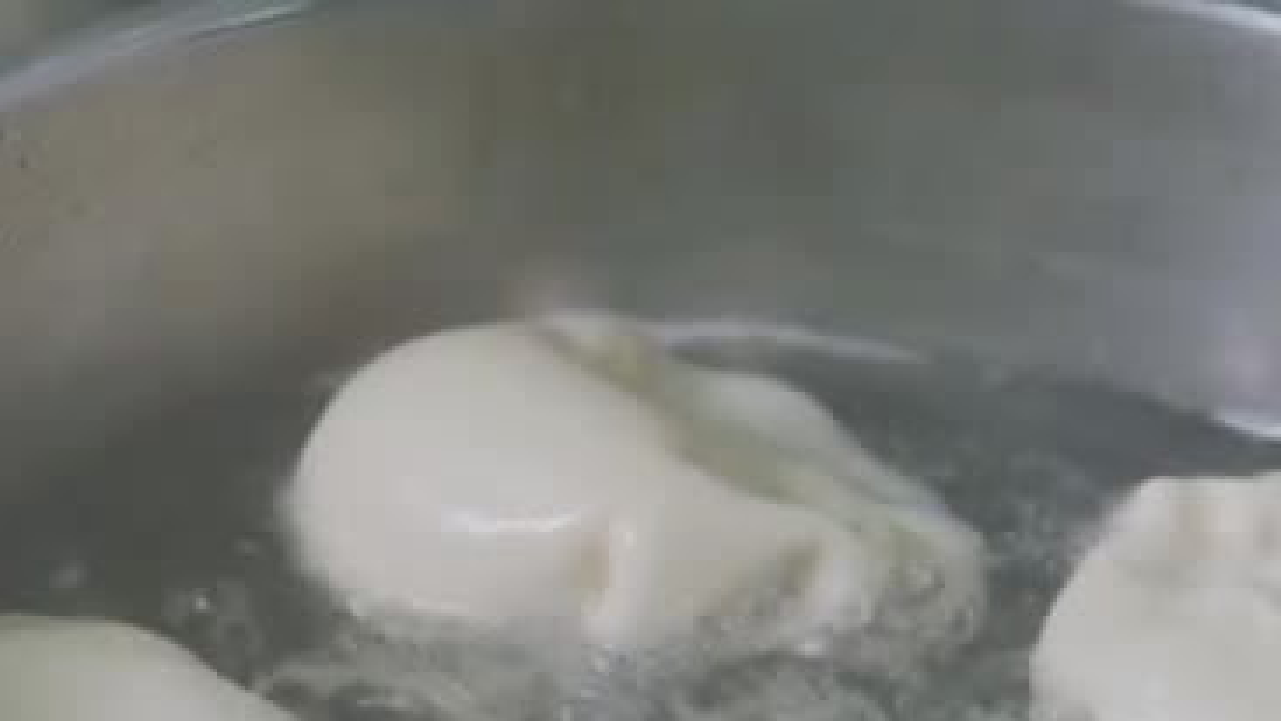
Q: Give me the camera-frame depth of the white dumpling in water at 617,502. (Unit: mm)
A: 481
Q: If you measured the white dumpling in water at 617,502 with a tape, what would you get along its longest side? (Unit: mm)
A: 75
